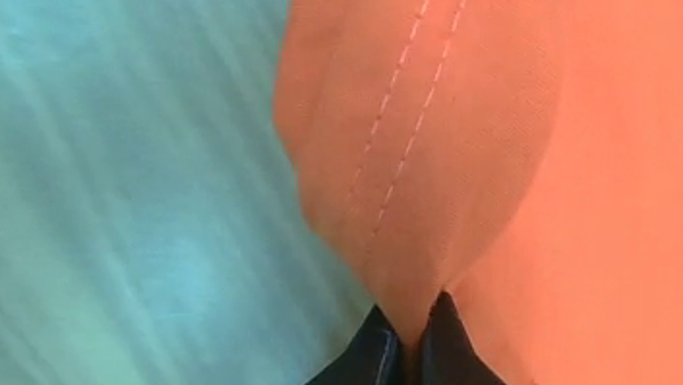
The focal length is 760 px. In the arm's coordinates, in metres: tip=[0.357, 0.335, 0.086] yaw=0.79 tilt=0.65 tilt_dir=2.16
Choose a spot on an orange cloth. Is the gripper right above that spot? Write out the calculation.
Orange cloth: pixel (670, 51)
Where the gripper would land: (387, 225)
Offset right in the image: about 0.080 m
Offset up in the image: about 0.047 m
Image right, in the arm's axes = (cos(yaw), sin(yaw)) = (cos(0.79), sin(0.79)) = (0.704, 0.710)
Image up, in the arm's axes = (-sin(yaw), cos(yaw)) = (-0.710, 0.704)
Move = offset right * image right + offset up * image up = 0.080 * (0.704, 0.710) + 0.047 * (-0.710, 0.704) = (0.023, 0.090) m
Target = tip + move = (0.357, 0.335) + (0.023, 0.090) = (0.380, 0.425) m
Length of the move = sqrt(0.023^2 + 0.090^2) = 0.093 m
Lined up (within 0.02 m)? 0.093 >= 0.02, so no
